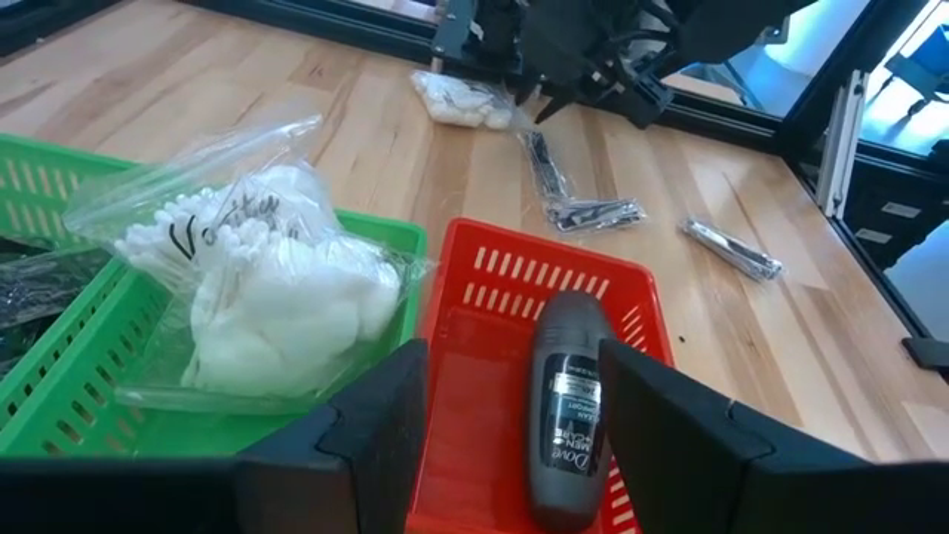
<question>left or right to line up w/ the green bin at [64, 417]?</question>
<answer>Easy: left.</answer>
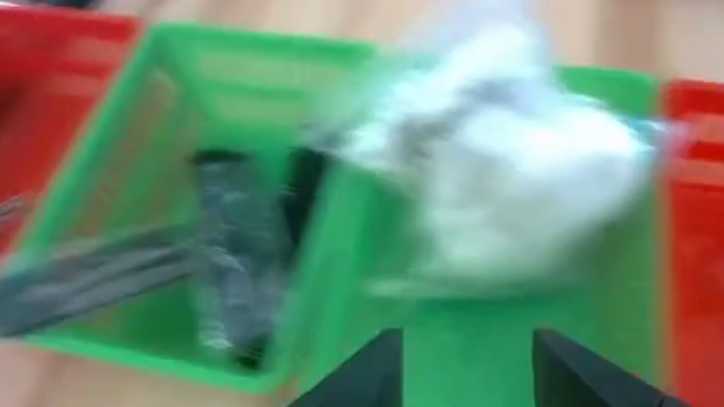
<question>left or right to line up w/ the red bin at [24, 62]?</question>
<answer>Easy: left.</answer>
